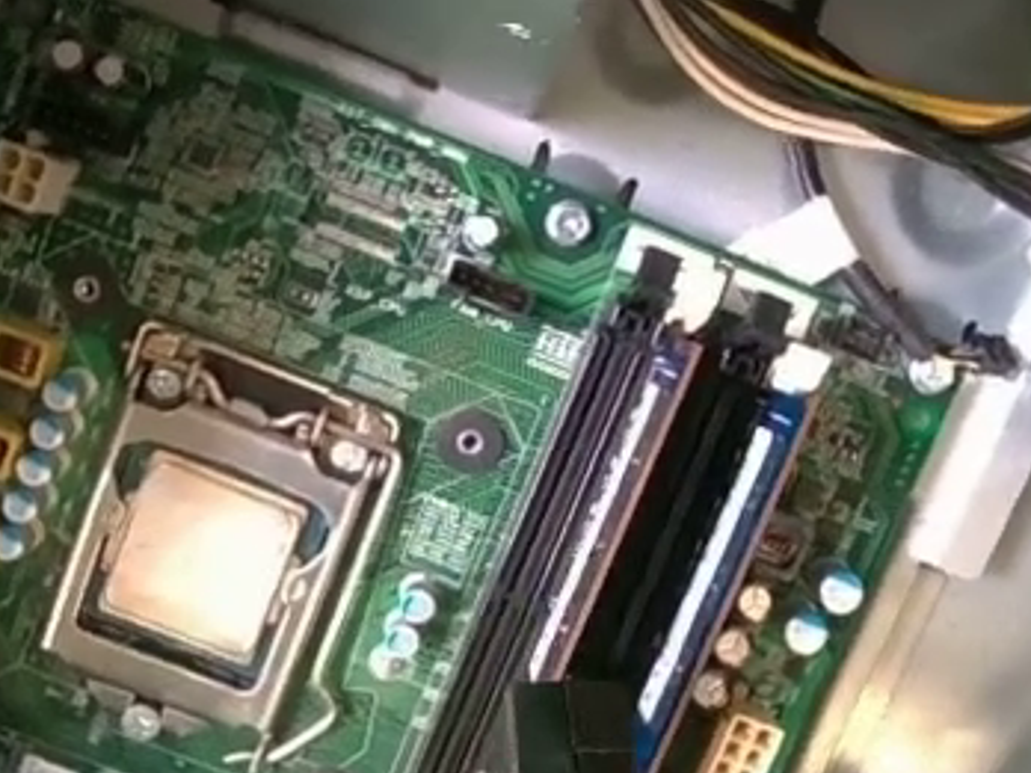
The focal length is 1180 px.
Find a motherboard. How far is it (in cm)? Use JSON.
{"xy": [131, 454], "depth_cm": 21.2}
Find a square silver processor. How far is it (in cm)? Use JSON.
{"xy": [244, 493], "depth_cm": 21.2}
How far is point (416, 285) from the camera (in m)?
0.213
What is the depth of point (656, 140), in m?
0.219
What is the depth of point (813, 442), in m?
0.217
